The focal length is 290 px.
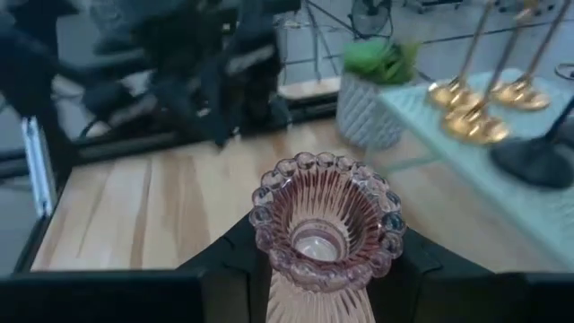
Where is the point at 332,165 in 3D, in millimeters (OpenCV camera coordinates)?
(13, 1, 82)

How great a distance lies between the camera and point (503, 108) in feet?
1.150

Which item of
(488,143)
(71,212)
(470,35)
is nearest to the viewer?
(488,143)

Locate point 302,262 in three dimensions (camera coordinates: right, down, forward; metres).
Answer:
(0.004, 0.023, 0.068)

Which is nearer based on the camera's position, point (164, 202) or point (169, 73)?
point (169, 73)

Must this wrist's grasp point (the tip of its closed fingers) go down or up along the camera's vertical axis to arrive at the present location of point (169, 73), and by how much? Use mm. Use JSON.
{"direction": "up", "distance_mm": 100}

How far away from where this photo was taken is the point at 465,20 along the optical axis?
141.71 inches

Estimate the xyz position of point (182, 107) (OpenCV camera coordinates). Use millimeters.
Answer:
(-93, -49, 259)

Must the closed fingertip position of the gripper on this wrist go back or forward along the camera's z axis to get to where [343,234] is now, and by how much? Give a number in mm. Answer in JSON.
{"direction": "back", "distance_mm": 26}

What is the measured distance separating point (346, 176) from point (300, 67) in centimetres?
281.0

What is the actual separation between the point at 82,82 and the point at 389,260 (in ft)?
1.734

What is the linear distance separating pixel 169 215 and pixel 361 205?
0.410 m

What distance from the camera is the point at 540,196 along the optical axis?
0.795 feet

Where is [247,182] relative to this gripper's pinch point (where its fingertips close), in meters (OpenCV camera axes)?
(-0.077, 0.014, 0.372)

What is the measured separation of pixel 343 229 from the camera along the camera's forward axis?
0.273 feet

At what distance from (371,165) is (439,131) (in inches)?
7.50

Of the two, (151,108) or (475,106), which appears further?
(475,106)

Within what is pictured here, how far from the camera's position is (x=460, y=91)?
355 millimetres

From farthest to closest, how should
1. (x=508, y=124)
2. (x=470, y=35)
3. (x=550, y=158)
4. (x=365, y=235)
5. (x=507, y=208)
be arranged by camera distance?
(x=470, y=35)
(x=508, y=124)
(x=550, y=158)
(x=507, y=208)
(x=365, y=235)

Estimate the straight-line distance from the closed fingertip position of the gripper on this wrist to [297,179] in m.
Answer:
0.032

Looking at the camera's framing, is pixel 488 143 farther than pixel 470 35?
No

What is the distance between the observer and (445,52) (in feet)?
9.503

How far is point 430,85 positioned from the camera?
15.39 inches

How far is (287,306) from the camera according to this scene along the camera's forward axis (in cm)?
32.9

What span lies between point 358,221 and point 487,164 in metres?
0.258

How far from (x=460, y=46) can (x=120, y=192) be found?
3.498 meters

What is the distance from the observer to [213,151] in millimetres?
549
